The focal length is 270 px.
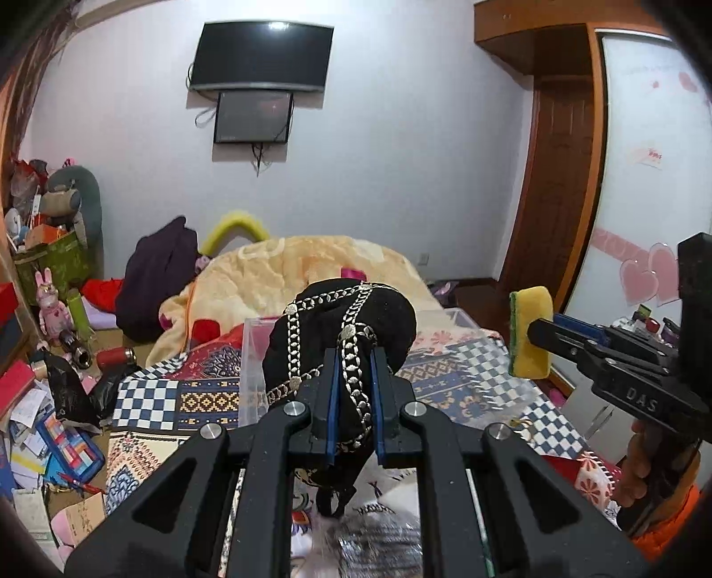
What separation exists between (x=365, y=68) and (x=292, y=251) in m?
1.272

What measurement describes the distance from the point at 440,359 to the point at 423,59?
186.9 centimetres

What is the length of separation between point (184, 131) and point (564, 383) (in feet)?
7.989

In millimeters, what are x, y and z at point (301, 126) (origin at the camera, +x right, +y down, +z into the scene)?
(-301, -882, 1298)

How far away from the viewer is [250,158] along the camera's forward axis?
1.284 metres

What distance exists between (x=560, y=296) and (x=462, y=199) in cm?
105.4

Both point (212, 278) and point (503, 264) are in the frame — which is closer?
point (212, 278)

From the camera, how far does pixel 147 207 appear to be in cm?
115.7

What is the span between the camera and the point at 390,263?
0.920 m

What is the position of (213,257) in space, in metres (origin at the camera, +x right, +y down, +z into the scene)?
(-0.826, -0.171, 1.425)

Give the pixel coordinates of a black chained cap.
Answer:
(343,329)

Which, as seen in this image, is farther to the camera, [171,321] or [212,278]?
[212,278]

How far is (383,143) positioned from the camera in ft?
4.910

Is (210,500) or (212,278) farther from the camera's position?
(212,278)

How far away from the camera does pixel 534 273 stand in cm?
191.0

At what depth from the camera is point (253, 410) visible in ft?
0.574

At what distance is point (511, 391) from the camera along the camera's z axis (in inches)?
11.85

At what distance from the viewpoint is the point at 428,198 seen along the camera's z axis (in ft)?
5.826
